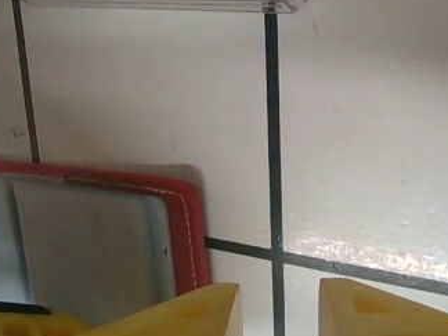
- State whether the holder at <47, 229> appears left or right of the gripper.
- left
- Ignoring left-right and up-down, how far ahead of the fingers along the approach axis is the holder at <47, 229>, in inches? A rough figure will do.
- around 4 in
